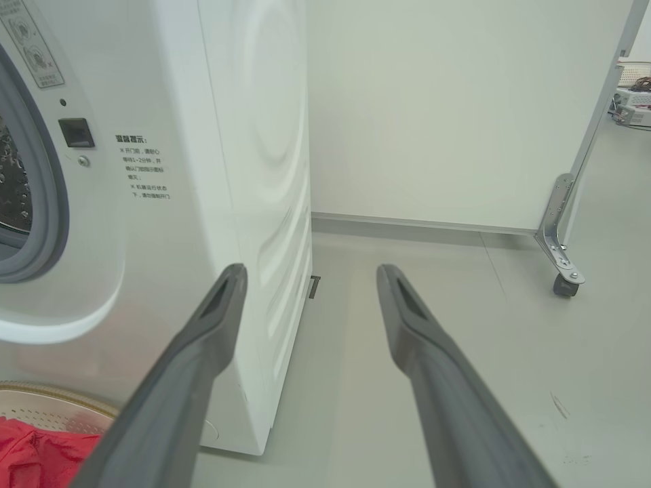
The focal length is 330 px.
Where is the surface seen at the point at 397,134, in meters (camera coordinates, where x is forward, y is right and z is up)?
(0.854, 0.172, 0.268)

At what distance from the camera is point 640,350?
0.695 m

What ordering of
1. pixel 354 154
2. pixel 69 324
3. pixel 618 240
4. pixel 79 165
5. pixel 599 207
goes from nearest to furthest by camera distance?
pixel 79 165
pixel 69 324
pixel 354 154
pixel 618 240
pixel 599 207

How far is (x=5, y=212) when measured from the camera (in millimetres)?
526

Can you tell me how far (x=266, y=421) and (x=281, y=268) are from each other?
0.233m

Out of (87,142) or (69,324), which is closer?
(87,142)

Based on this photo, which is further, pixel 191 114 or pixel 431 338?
pixel 191 114

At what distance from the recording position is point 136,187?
0.241 meters

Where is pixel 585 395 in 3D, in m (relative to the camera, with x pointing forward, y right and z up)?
(0.606, 0.471, -0.275)

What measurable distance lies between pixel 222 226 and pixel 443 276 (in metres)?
0.732

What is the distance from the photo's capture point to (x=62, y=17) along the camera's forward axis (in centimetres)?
18.8

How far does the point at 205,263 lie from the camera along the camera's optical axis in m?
0.275

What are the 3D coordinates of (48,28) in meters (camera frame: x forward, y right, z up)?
(0.195, -0.173, 0.135)

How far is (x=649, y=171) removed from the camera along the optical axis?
5.328ft

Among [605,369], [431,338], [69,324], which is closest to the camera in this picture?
[431,338]

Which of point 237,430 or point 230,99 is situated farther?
point 237,430

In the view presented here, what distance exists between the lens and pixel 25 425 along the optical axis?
0.334 m

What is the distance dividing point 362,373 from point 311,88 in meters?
0.655

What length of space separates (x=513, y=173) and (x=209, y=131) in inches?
32.70

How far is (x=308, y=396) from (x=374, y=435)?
13.2 centimetres

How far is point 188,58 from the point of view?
22.1 centimetres

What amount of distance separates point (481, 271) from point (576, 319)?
229 mm

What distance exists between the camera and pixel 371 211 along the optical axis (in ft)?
3.163
